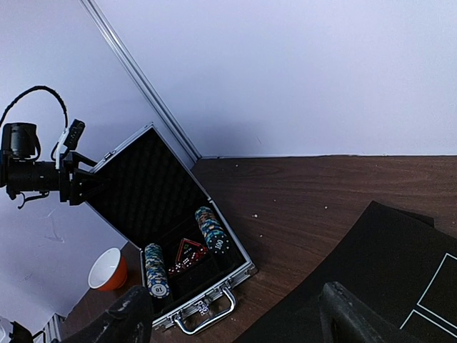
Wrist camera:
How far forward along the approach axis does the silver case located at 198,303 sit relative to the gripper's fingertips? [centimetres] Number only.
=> 15.9
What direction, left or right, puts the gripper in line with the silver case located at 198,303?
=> left
